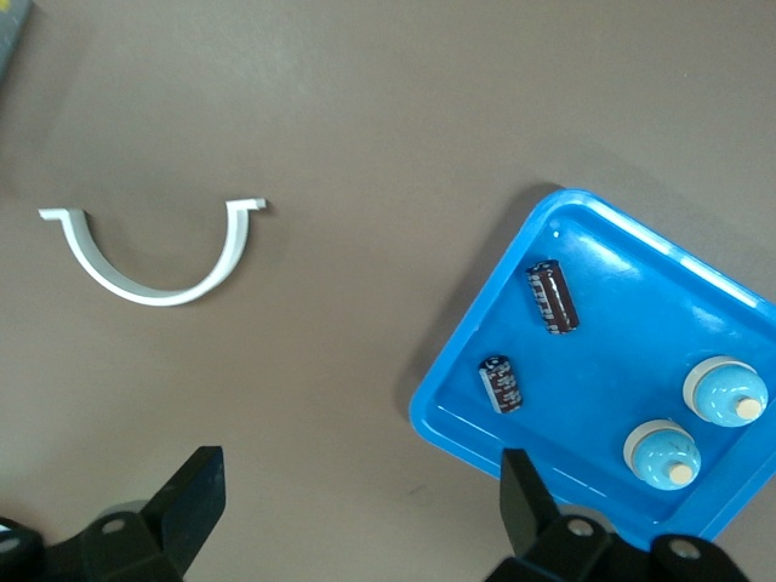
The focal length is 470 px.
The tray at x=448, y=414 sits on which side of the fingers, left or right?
right
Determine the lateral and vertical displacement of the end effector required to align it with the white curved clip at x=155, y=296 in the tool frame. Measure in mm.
209 mm left and 38 mm up
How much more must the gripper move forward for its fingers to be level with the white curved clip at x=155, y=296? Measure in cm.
~27.4 cm
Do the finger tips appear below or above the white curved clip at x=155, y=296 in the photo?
below
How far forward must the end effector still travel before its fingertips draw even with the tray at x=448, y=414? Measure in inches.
~11.5 in
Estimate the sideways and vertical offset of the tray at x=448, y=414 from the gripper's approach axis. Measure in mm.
65 mm right and 79 mm down
